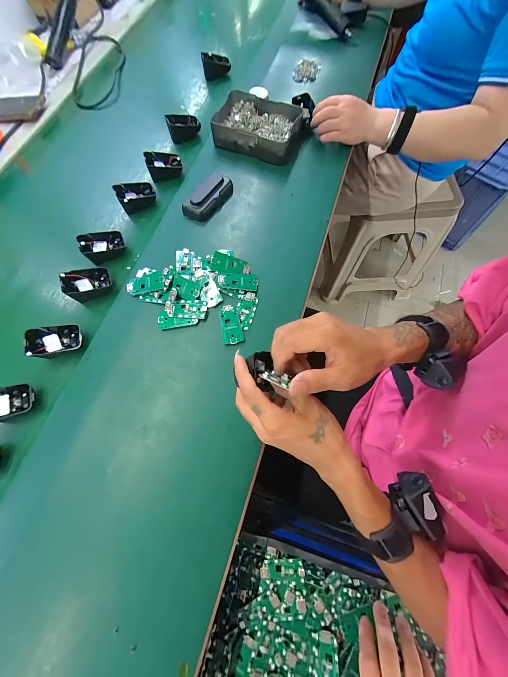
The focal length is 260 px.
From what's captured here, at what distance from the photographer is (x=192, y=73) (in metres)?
0.65

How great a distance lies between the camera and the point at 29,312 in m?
0.42

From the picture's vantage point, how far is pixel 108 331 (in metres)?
0.41

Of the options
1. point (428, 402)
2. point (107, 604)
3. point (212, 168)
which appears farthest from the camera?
point (212, 168)

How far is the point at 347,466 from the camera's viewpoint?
257mm

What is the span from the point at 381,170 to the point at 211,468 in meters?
0.80

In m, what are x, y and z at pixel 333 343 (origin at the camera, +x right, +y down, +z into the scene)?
(0.075, 0.005, 0.245)

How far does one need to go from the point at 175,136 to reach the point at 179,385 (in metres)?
0.54

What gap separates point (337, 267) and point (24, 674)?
1.18 meters

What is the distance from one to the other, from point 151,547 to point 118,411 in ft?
0.56

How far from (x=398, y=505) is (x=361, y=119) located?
2.101 ft

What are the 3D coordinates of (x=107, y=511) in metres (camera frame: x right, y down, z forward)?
(-0.181, 0.214, 0.318)

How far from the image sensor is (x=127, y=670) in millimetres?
270

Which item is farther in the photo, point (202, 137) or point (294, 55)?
point (294, 55)

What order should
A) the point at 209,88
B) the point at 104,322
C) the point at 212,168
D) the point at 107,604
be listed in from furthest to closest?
the point at 209,88 > the point at 212,168 > the point at 104,322 > the point at 107,604

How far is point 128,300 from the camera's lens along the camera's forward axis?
0.42 metres

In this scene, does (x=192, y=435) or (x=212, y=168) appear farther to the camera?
(x=212, y=168)

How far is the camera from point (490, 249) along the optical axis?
1.33 metres

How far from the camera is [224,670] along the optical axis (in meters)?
0.35

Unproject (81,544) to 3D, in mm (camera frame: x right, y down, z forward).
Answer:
(-206, 246, 307)

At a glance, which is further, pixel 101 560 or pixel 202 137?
pixel 202 137

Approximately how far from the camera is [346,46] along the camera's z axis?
701mm

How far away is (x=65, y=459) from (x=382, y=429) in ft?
1.55
